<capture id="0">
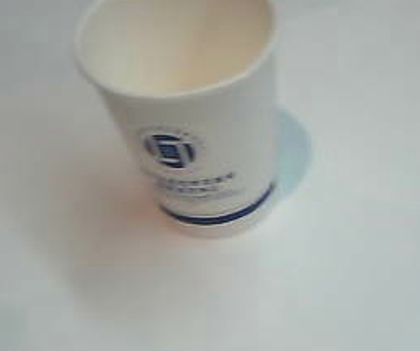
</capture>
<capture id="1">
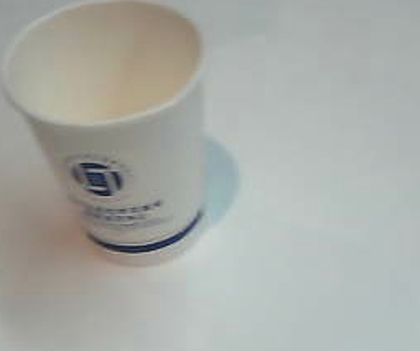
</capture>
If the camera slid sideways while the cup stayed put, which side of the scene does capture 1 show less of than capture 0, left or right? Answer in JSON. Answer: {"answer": "left"}
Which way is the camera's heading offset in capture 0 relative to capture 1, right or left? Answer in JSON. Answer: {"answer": "left"}
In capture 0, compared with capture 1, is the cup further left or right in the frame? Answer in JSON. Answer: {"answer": "right"}
